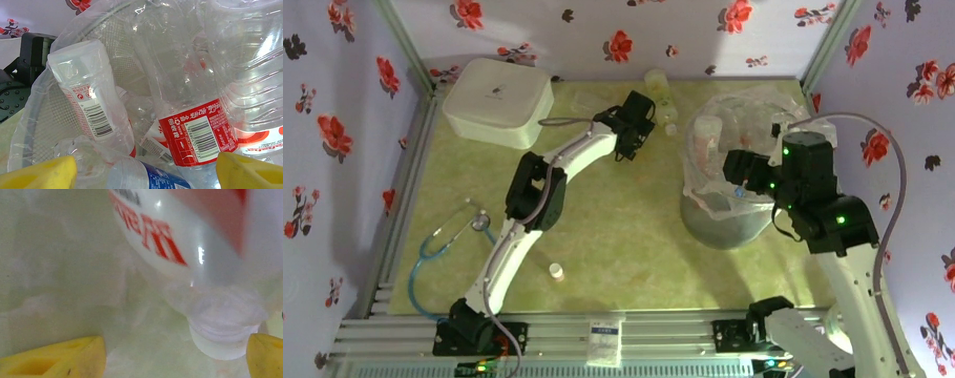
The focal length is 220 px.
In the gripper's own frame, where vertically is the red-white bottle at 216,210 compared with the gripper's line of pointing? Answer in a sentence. You need 5.0 cm up.
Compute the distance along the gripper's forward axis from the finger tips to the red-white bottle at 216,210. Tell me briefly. 0.9 cm forward.
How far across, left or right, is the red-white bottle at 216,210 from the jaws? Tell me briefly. Estimate: 1.5 cm to the right.
